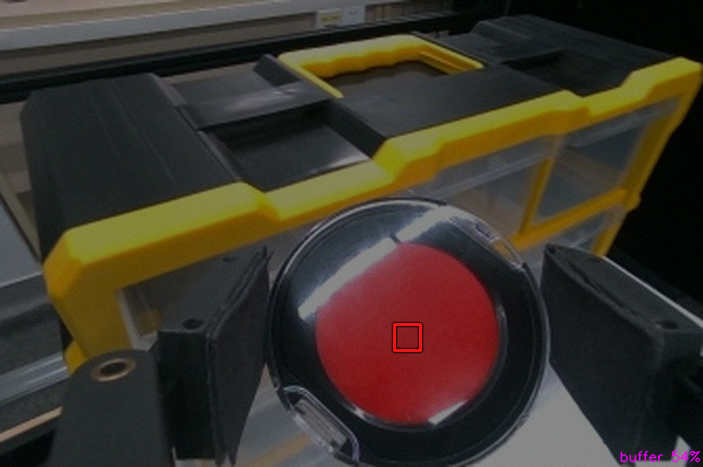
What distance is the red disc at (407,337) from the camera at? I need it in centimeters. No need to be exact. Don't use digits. Eight centimetres.
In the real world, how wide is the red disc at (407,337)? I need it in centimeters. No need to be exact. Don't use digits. Three centimetres.
